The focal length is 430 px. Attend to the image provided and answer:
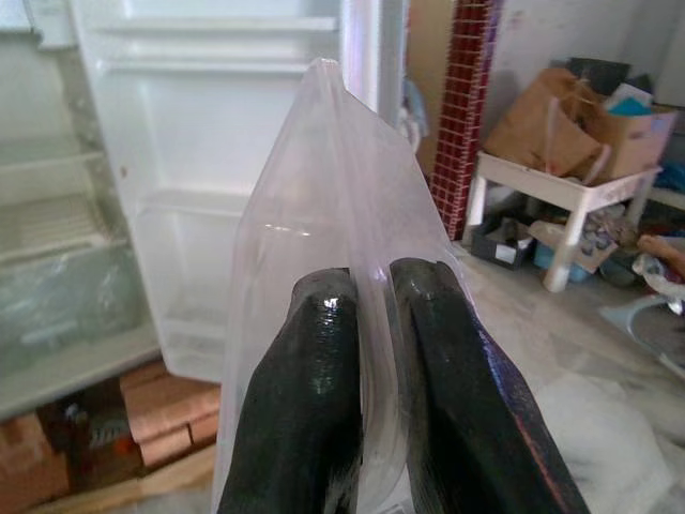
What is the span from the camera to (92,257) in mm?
728

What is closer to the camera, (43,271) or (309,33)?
(309,33)

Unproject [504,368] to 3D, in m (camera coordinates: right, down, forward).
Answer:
(0.024, 0.017, 0.064)

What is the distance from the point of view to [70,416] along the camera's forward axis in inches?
36.69

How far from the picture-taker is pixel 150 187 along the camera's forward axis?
70.1 centimetres

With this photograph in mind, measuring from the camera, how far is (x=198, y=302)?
82.2 centimetres

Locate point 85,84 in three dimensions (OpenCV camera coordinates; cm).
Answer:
(-37.0, -24.3, 62.1)

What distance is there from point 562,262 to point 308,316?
5.265 ft

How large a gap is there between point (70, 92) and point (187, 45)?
436mm

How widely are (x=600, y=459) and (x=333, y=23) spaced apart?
102.8 centimetres

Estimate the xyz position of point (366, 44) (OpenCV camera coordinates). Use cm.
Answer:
(2.9, -25.1, 52.0)

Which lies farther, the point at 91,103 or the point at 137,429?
the point at 137,429

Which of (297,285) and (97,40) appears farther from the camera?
(97,40)

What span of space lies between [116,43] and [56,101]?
0.396 meters

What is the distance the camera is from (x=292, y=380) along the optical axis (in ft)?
0.204

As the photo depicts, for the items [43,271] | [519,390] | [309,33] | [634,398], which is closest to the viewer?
[519,390]

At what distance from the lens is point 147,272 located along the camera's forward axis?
29.21 inches

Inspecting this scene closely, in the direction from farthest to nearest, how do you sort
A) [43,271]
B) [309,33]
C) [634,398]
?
[634,398], [43,271], [309,33]

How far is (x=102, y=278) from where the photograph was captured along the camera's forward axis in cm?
75.3

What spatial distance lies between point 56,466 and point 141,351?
0.292m

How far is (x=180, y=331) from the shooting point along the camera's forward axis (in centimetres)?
80.3

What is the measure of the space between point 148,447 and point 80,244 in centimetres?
42.0

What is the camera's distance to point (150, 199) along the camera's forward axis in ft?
2.290
